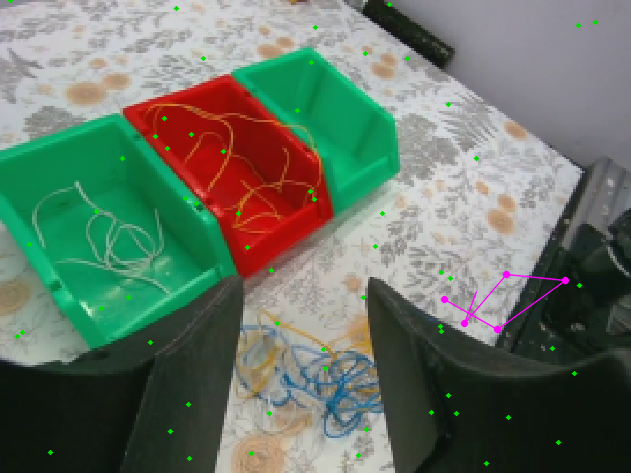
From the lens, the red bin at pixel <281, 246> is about 36 cm away.
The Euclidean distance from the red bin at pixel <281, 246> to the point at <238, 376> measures 12 cm.
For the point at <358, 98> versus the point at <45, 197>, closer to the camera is the point at <45, 197>.
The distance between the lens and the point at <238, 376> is 32 cm.
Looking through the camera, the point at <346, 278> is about 40 cm away.
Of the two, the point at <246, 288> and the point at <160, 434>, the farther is the point at <246, 288>.
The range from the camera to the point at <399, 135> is 55 cm.
